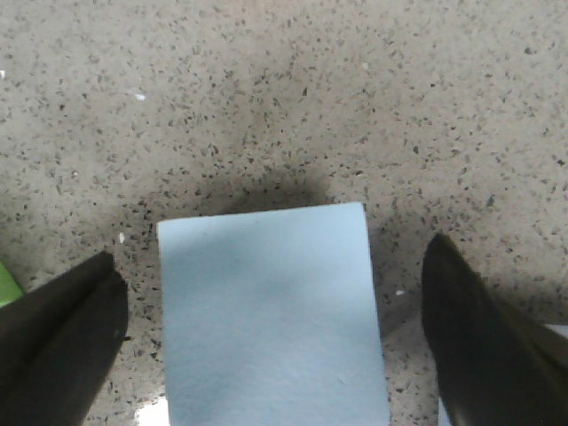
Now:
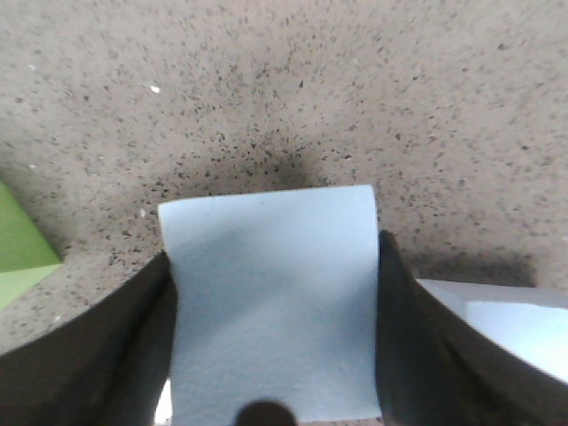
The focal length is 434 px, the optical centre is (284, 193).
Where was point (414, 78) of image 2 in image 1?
[432, 85]
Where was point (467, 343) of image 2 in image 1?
on the gripper
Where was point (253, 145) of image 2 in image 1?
[250, 160]
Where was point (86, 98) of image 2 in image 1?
[61, 106]
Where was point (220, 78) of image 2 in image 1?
[214, 85]
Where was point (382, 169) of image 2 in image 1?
[398, 187]
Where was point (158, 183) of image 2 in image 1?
[140, 203]
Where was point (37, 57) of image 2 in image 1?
[9, 62]
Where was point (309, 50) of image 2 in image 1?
[313, 54]
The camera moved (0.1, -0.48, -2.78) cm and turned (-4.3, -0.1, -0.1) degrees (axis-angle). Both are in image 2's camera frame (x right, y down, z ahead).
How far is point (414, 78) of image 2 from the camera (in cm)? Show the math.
Same point in image 1: (432, 85)
Lens distortion: small
With the camera's turn undone = (432, 85) rotated by (4.3, 0.1, 0.1) degrees = (436, 50)
Parallax in y = 50 - 78 = -28 px
Pixels from centre = 50 - 193 = -143 px
Depth = (focal length × move down - pixels from centre × move ahead) / parallax = (434 × (-0.48) - (-143) × (-2.78)) / (-28) = (-208.32 - 397.54) / (-28) = -605.86 / (-28) = 21.6 cm
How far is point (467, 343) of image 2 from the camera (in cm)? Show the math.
Same point in image 1: it moves with the camera, so can't triangulate
Estimated depth ≈ 7.9 cm
